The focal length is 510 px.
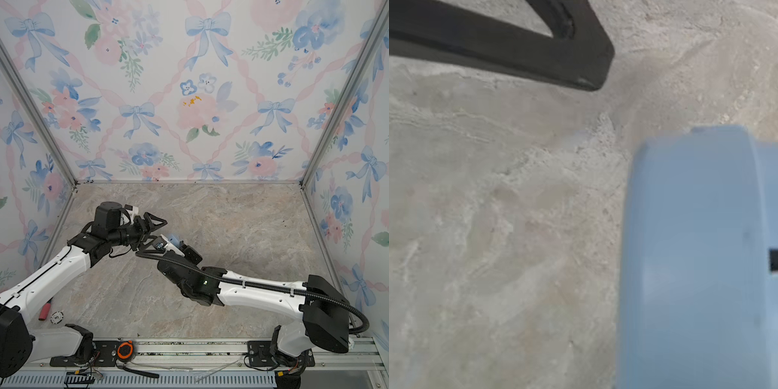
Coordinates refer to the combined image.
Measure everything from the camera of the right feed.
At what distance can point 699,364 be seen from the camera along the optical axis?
2.89 inches

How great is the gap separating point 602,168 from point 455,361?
117 mm

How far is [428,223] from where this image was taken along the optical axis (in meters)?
0.293

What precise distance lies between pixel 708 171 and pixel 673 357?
27 mm

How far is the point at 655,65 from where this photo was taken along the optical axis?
36.0 cm

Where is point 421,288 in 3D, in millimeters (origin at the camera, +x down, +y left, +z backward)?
(39, 68, -282)

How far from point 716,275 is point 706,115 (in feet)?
0.965

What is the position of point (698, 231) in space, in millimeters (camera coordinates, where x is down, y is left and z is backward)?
(5, -17, -78)

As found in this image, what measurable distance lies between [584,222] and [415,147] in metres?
0.092

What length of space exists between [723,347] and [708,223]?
1.7 cm

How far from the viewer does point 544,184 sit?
12.26 inches

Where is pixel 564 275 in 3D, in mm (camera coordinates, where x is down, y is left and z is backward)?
(39, 6, -296)

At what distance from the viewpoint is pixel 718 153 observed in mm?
85

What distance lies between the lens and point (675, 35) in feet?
1.227

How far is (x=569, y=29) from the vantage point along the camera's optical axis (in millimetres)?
135

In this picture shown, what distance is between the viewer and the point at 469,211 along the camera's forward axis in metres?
0.299

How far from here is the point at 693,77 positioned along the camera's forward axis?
364mm
